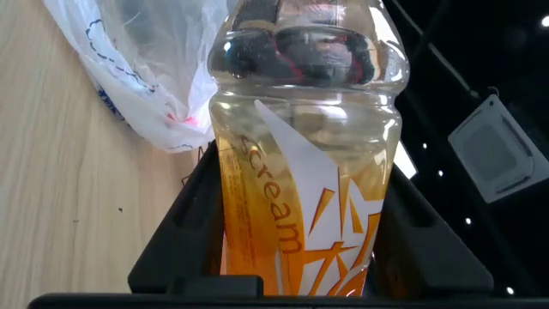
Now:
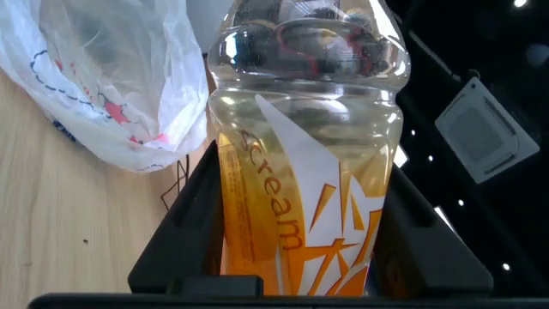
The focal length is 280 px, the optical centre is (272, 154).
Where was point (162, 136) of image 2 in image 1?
[191, 119]
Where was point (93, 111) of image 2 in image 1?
[138, 83]
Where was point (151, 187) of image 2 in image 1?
[174, 169]
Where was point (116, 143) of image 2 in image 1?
[154, 118]
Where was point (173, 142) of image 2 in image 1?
[202, 125]
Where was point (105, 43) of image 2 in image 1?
[144, 23]
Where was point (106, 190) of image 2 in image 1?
[138, 164]
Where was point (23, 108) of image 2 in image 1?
[74, 74]
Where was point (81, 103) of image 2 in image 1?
[126, 74]
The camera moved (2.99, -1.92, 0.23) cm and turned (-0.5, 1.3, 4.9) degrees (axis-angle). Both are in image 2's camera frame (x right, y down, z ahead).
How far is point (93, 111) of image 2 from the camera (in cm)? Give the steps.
Same point in image 1: (138, 83)
Lens distortion: small
Corrected for the turn = (138, 83) rotated by (0.5, -1.3, -4.9) degrees = (124, 92)
Parallax in x = 124 - 93 = 31 px
Pixels from centre = 124 - 272 = -148 px
Depth = (focal length * move right - pixels from centre * move ahead) / parallax = (280 * 2.99 - (-148) * 0.23) / 31 = (837.2 - (-34.04)) / 31 = 871.24 / 31 = 28.1 cm
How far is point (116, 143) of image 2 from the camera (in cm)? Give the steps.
Same point in image 1: (154, 118)
Lens distortion: small
Corrected for the turn = (154, 118) rotated by (0.5, -1.3, -4.9) degrees = (144, 126)
Parallax in x = 144 - 116 = 28 px
Pixels from centre = 144 - 272 = -128 px
Depth = (focal length * move right - pixels from centre * move ahead) / parallax = (280 * 2.99 - (-128) * 0.23) / 28 = (837.2 - (-29.44)) / 28 = 866.64 / 28 = 31.0 cm
